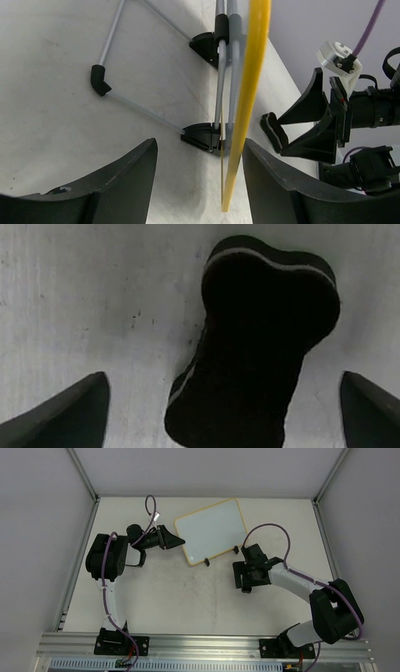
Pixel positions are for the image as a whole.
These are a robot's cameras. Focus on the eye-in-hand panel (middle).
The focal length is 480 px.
Measured sideways from the fingers, the position of the small black eraser located at (256, 347) is 0.4in to the right.
